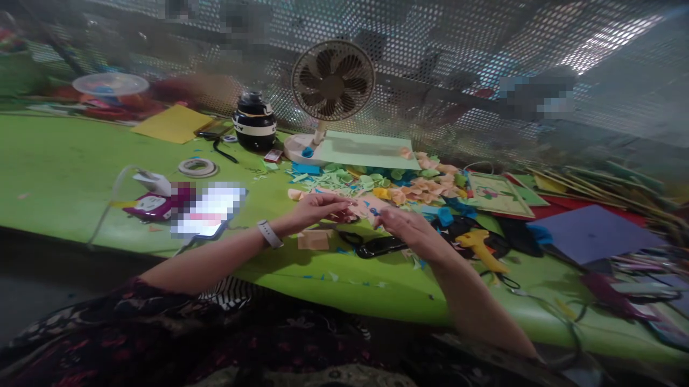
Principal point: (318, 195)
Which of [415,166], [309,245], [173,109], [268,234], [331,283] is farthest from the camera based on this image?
[173,109]

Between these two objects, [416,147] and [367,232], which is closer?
[367,232]

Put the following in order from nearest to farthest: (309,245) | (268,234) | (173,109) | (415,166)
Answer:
(268,234)
(309,245)
(415,166)
(173,109)

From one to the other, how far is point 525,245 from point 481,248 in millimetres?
181

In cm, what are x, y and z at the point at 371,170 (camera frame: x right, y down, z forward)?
(16.4, -10.2, 51.5)

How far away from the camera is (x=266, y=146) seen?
507 millimetres

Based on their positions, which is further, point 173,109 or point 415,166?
point 173,109

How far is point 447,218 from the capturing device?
16.42 inches

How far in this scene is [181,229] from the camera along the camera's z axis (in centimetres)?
28.9

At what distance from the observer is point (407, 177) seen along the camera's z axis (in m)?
0.507

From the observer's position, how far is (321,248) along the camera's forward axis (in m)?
0.327

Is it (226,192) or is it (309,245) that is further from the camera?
(226,192)

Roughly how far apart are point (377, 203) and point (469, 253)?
0.831 feet

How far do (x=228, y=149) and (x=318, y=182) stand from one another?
0.296m

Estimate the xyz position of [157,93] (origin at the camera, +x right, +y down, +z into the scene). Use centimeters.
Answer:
(-52.1, -43.8, 53.9)

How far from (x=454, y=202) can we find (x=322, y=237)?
1.391ft

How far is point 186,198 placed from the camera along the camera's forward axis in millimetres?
375

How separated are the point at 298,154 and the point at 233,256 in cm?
37.6

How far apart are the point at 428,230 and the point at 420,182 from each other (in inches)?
12.80

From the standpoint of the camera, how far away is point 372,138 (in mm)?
575

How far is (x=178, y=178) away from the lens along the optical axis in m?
0.396

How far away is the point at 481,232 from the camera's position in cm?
41.3

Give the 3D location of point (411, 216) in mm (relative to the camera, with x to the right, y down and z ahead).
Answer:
(128, 39, 231)
